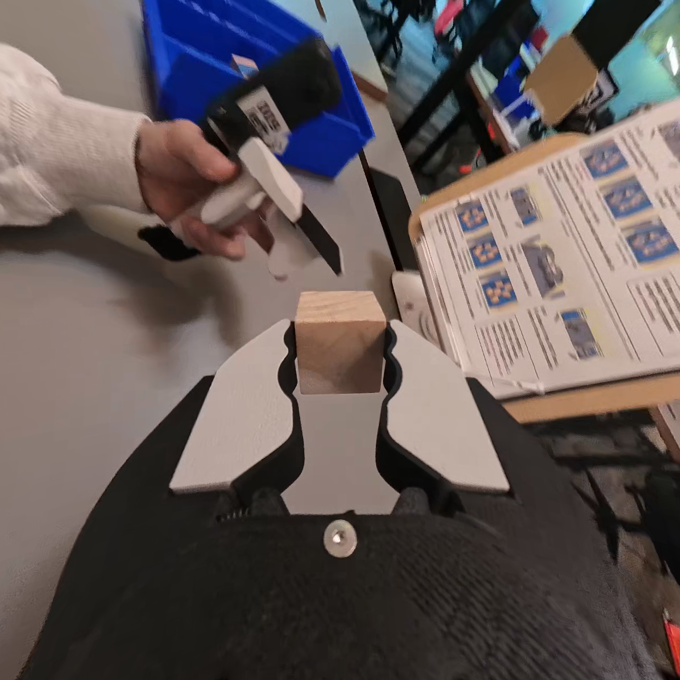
How far does the camera sit from point [514, 342]? Round it.
Looking through the camera, point [514, 342] is about 34 cm away.
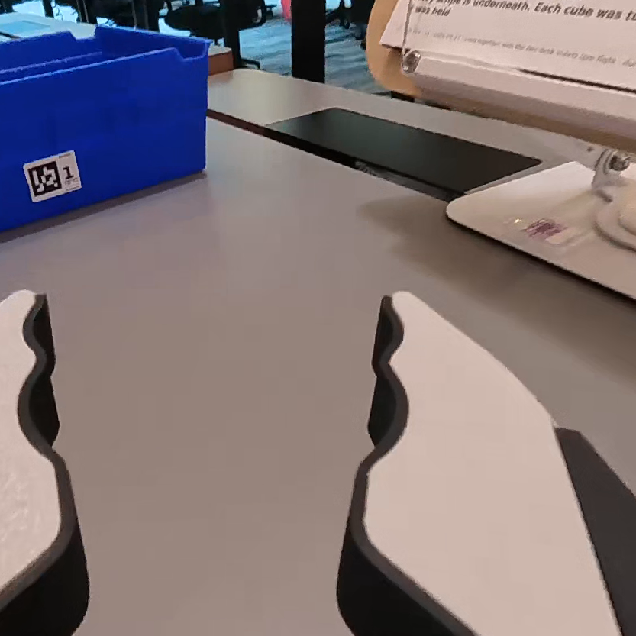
How far does the camera sit from point [467, 392]? Round it.
Looking through the camera, point [467, 392] is about 10 cm away.
